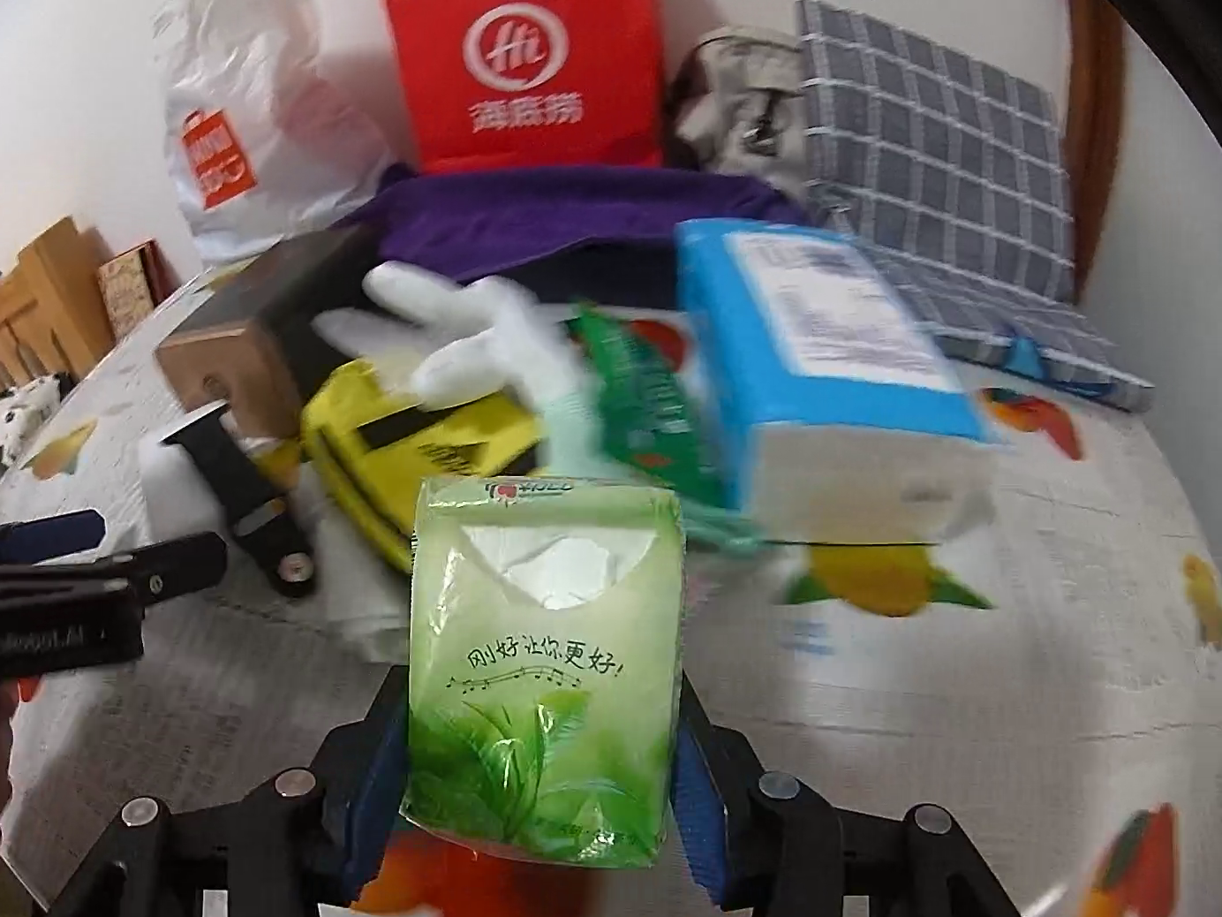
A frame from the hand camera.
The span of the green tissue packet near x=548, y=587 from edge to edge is 5.1 centimetres.
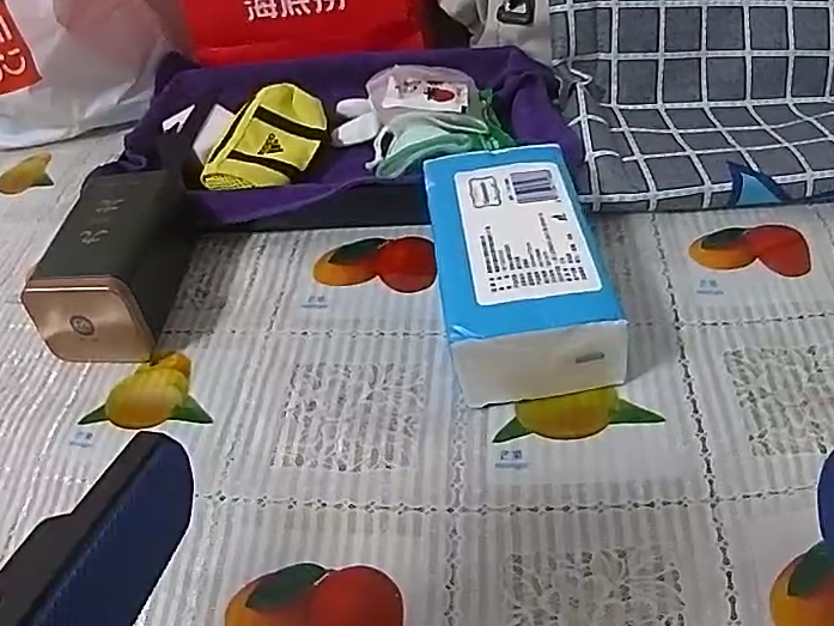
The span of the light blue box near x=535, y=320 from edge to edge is 8.7 centimetres.
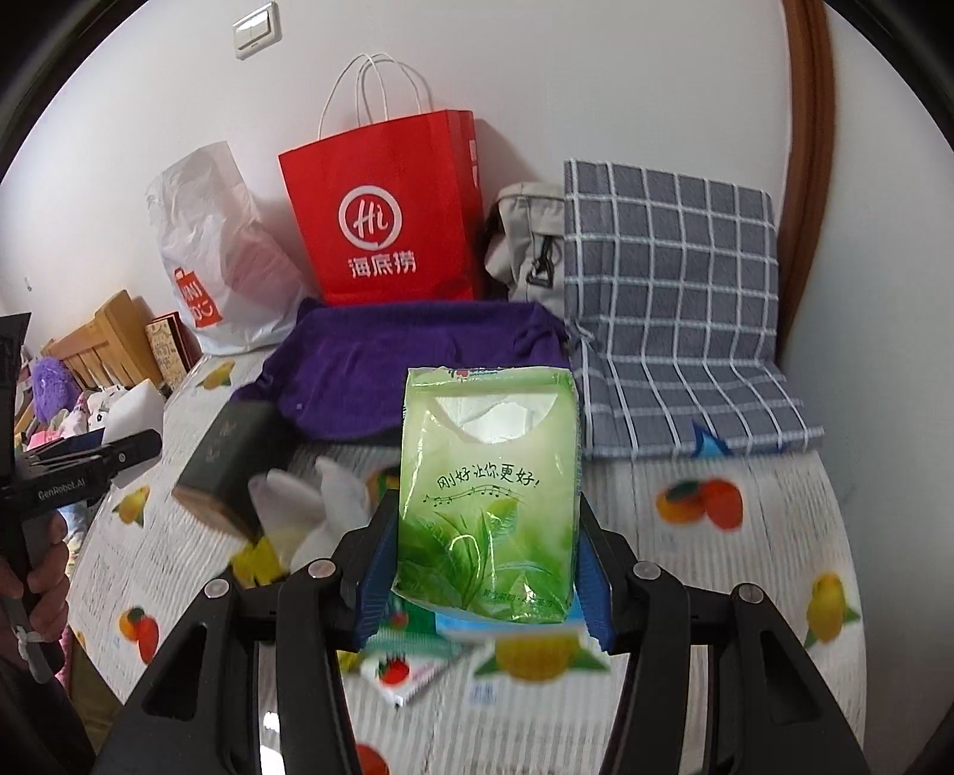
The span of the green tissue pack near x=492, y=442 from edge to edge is 5.1 centimetres.
